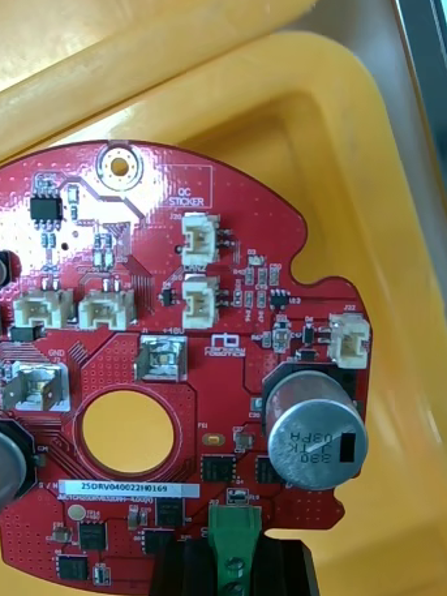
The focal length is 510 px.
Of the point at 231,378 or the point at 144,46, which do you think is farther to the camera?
the point at 144,46

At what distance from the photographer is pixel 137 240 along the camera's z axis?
0.311 feet

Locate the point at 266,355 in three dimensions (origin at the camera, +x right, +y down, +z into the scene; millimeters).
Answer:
(8, 11, 99)

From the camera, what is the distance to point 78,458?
104mm

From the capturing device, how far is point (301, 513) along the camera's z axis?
4.23 inches

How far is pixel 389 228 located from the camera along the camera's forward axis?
15.0cm

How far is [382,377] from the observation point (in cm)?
23.4

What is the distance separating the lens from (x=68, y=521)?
10.8 cm

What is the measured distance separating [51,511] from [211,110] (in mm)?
107

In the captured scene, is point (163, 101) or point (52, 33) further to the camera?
point (52, 33)

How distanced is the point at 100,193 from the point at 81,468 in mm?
56

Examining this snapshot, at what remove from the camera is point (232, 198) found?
0.306ft

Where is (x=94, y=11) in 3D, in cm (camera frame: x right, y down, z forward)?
(-4.7, -10.4, 19.0)

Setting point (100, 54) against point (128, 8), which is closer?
point (100, 54)

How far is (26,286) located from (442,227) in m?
0.18

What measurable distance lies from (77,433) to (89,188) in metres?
0.05

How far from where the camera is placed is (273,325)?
0.10m

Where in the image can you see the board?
(132,355)
